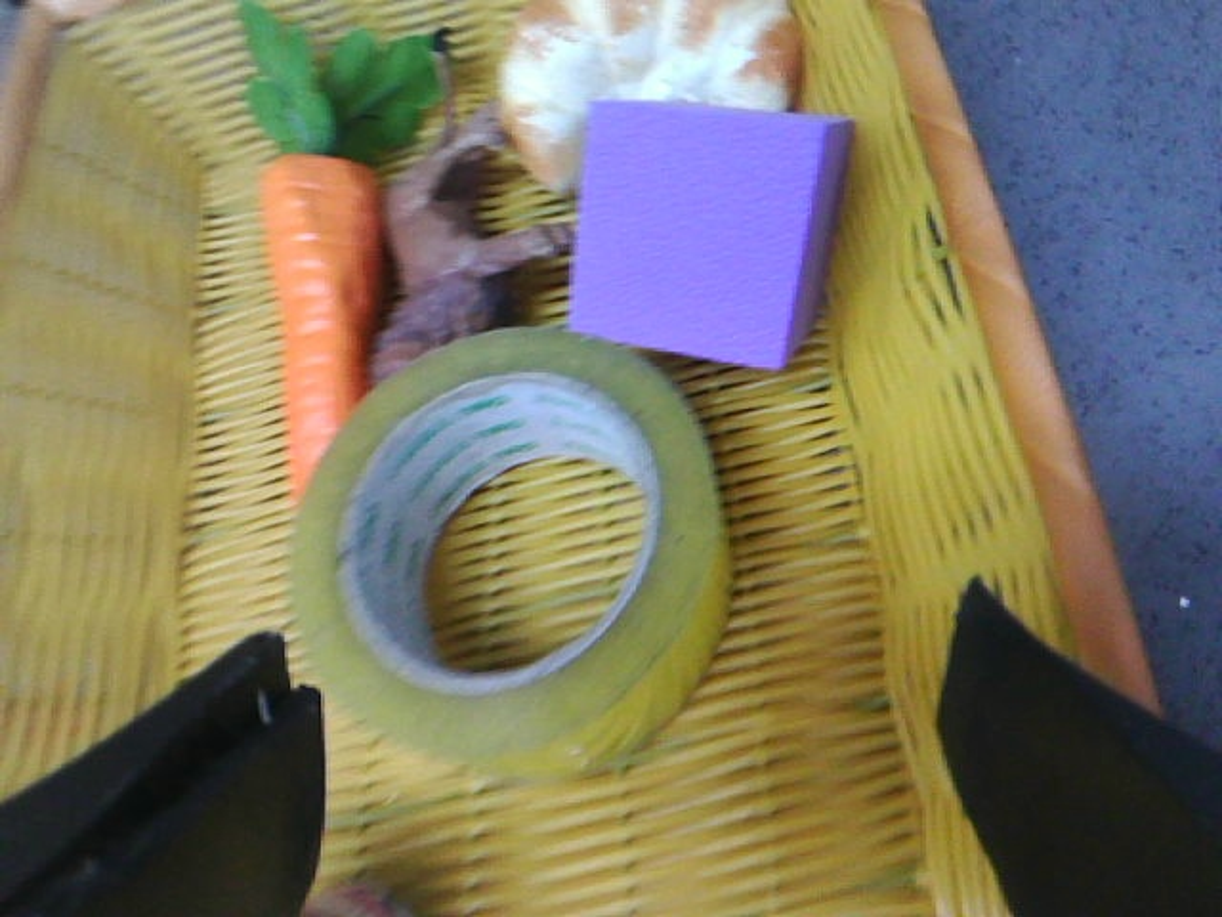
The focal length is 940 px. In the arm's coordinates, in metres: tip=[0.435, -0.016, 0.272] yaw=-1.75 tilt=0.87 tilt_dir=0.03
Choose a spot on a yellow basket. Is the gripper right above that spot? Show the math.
Yellow basket: pixel (955, 325)
Going straight down, the gripper lands at: (763, 818)
Offset right in the image ≈ 0.060 m
Offset up in the image ≈ 0.100 m
Image right, in the arm's axes = (cos(yaw), sin(yaw)) = (cos(-1.75), sin(-1.75)) = (-0.178, -0.984)
Image up, in the arm's axes = (-sin(yaw), cos(yaw)) = (0.984, -0.178)
Move = offset right × image right + offset up × image up = 0.060 × (-0.178, -0.984) + 0.100 × (0.984, -0.178) = (0.088, -0.077) m
Target = tip + move = (0.435, -0.016) + (0.088, -0.077) = (0.523, -0.093) m
Distance to move = √(0.088² + (-0.077)²) = 0.117 m
Lined up (within 0.02 m)? 0.117 ≥ 0.02, so no
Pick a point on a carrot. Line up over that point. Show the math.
Carrot: pixel (321, 287)
Going straight down, the gripper lands at: (763, 818)
Offset right in the image ≈ -0.121 m
Offset up in the image ≈ 0.156 m
Image right, in the arm's axes = (cos(yaw), sin(yaw)) = (cos(-1.75), sin(-1.75)) = (-0.178, -0.984)
Image up, in the arm's axes = (-sin(yaw), cos(yaw)) = (0.984, -0.178)
Move = offset right × image right + offset up × image up = -0.121 × (-0.178, -0.984) + 0.156 × (0.984, -0.178) = (0.175, 0.091) m
Target = tip + move = (0.435, -0.016) + (0.175, 0.091) = (0.610, 0.075) m
Distance to move = √(0.175² + 0.091²) = 0.197 m
Lined up before moving (within 0.02 m)? 0.197 ≥ 0.02, so no
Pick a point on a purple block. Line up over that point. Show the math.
Purple block: pixel (707, 230)
Going straight down, the gripper lands at: (763, 818)
Offset right in the image ≈ 0.005 m (measured parallel to the ground, though from here the point appears left of the landing spot)
Offset up in the image ≈ 0.131 m
Image right, in the arm's axes = (cos(yaw), sin(yaw)) = (cos(-1.75), sin(-1.75)) = (-0.178, -0.984)
Image up, in the arm's axes = (-sin(yaw), cos(yaw)) = (0.984, -0.178)
Move = offset right × image right + offset up × image up = 0.005 × (-0.178, -0.984) + 0.131 × (0.984, -0.178) = (0.128, -0.028) m
Target = tip + move = (0.435, -0.016) + (0.128, -0.028) = (0.563, -0.044) m
Distance to move = √(0.128² + (-0.028)²) = 0.131 m
Lined up before moving (within 0.02 m)? 0.131 ≥ 0.02, so no
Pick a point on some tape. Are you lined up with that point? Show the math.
Tape: pixel (512, 545)
Going straight down, the gripper lands at: (763, 818)
Offset right in the image ≈ -0.070 m
Offset up in the image ≈ 0.080 m
Image right, in the arm's axes = (cos(yaw), sin(yaw)) = (cos(-1.75), sin(-1.75)) = (-0.178, -0.984)
Image up, in the arm's axes = (-sin(yaw), cos(yaw)) = (0.984, -0.178)
Move = offset right × image right + offset up × image up = -0.070 × (-0.178, -0.984) + 0.080 × (0.984, -0.178) = (0.091, 0.055) m
Target = tip + move = (0.435, -0.016) + (0.091, 0.055) = (0.526, 0.039) m
Distance to move = √(0.091² + 0.055²) = 0.106 m
Lined up (within 0.02 m)? 0.106 ≥ 0.02, so no
